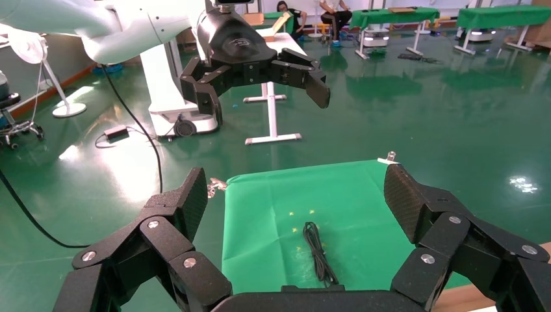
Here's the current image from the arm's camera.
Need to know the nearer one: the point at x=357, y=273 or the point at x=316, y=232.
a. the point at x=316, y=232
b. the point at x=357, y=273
b.
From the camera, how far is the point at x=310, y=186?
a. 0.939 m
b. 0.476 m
a.
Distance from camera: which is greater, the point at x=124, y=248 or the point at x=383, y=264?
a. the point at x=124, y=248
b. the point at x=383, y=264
b.
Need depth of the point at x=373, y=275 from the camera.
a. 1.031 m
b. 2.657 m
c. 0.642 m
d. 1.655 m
c.
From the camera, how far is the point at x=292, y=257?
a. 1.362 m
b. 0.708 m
b.
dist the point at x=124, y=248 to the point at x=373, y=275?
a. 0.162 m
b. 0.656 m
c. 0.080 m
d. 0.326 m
b.
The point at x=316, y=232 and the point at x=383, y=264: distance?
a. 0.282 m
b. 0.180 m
b.
